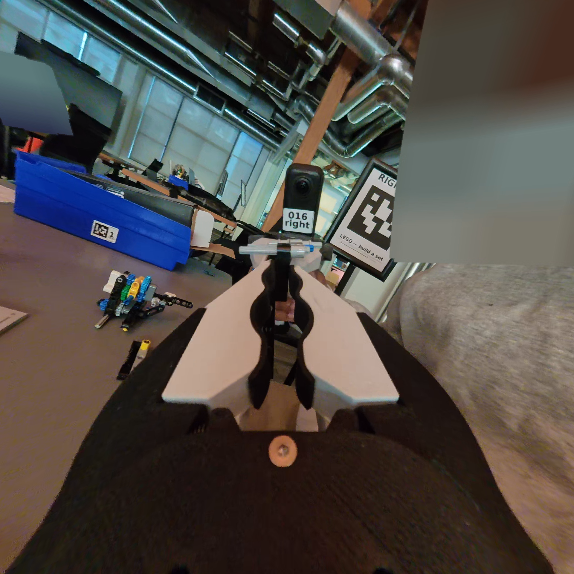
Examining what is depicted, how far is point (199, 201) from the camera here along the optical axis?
1.610 meters

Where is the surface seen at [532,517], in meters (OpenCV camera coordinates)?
(0.124, 0.116, 0.121)

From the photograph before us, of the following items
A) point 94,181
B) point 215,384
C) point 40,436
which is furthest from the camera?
point 94,181

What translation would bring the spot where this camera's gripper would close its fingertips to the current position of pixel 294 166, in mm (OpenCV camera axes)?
(9, -123, 120)

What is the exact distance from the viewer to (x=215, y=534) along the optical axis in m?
0.040

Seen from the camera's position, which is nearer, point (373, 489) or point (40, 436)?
point (373, 489)

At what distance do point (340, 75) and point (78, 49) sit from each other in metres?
5.577

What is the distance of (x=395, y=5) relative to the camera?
2.106 m

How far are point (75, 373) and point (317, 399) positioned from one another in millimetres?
225

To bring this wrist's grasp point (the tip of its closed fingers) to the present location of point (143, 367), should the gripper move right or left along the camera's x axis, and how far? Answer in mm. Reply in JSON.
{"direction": "left", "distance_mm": 43}

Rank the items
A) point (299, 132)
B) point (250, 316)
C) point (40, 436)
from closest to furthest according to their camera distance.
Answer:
1. point (250, 316)
2. point (40, 436)
3. point (299, 132)

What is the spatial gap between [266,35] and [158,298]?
4500 millimetres

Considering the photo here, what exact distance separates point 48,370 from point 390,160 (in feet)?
13.818

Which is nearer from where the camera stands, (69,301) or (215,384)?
(215,384)

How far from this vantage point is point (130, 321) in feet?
0.883

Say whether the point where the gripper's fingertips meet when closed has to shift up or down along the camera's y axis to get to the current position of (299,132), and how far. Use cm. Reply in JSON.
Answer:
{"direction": "up", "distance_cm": 260.6}

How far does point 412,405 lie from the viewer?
0.063 meters

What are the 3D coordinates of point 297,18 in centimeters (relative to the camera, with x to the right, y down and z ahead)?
(9.8, -240.0, 215.5)

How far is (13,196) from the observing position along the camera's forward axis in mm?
475

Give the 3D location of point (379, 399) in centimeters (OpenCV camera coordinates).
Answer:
(2.5, 3.0, 6.4)

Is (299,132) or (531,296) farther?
(299,132)

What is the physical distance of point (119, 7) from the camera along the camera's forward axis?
3503mm

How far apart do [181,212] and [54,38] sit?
23.950ft

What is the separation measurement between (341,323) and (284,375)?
1.608 metres

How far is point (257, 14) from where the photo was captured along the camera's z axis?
2996 mm

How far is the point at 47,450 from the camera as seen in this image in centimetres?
14.5

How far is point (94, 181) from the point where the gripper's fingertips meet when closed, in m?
0.515
